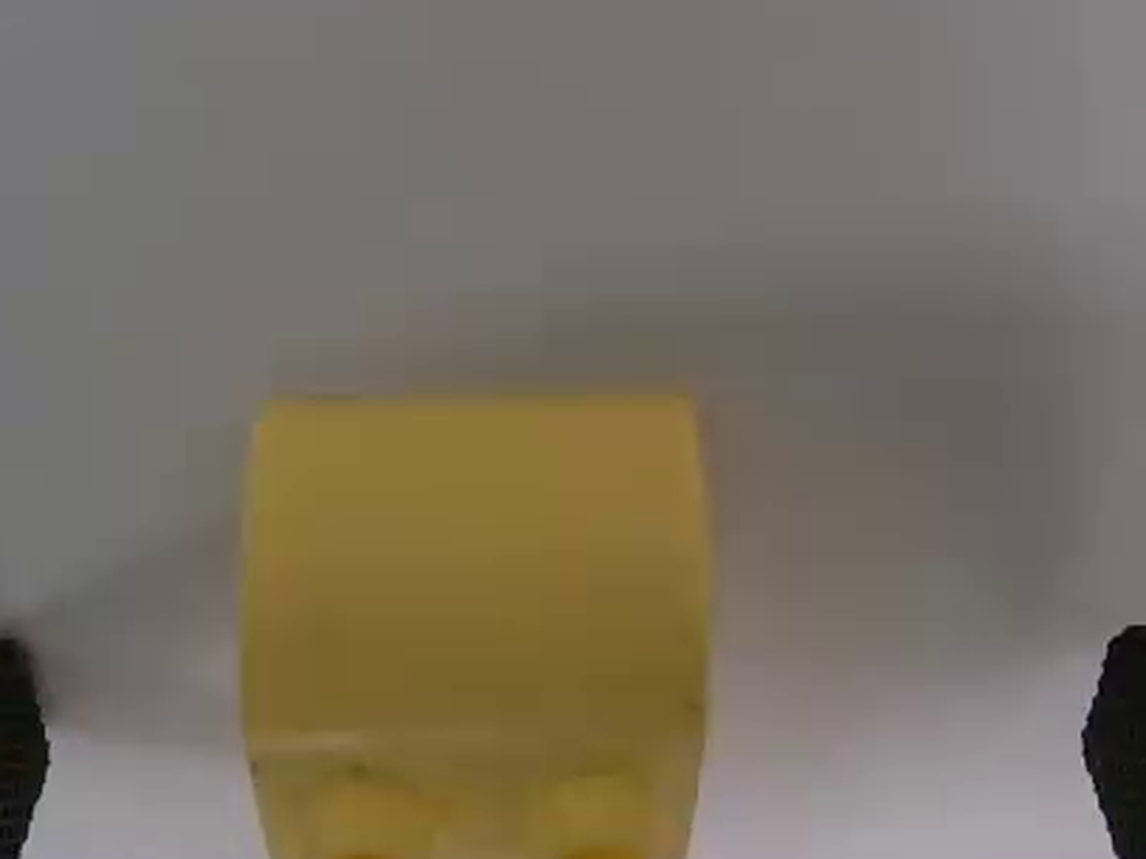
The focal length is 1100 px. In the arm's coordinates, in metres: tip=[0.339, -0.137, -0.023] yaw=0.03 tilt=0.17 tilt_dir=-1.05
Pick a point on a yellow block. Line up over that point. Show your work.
Yellow block: at (477, 584)
Where the gripper would land: (570, 696)
Offset right in the picture: about -0.006 m
Offset up in the picture: about 0.021 m
Picture right, in the arm's axes = (cos(yaw), sin(yaw)) = (cos(0.03), sin(0.03)) = (1.000, 0.030)
Picture up, in the arm's axes = (-sin(yaw), cos(yaw)) = (-0.030, 1.000)
Move = offset right * picture right + offset up * picture up = -0.006 * (1.000, 0.030) + 0.021 * (-0.030, 1.000) = (-0.007, 0.021) m
Target = tip + move = (0.339, -0.137) + (-0.007, 0.021) = (0.332, -0.116) m
Distance to move = sqrt((-0.007)^2 + 0.021^2) = 0.022 m
Lined up to begin with (within 0.02 m)? 0.022 >= 0.02, so no
